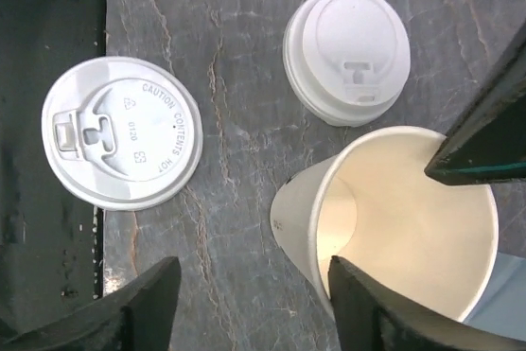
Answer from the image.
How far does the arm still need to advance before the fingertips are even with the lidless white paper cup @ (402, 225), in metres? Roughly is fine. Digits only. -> 0.04
